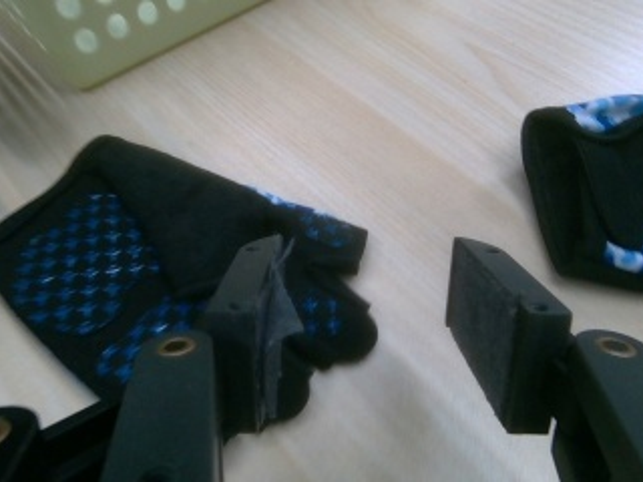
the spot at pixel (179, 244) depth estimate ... 14.4 cm
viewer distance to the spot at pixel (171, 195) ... 15.4 cm
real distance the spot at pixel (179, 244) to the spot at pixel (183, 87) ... 9.5 cm
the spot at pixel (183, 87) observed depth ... 20.3 cm
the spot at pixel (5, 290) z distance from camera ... 14.0 cm
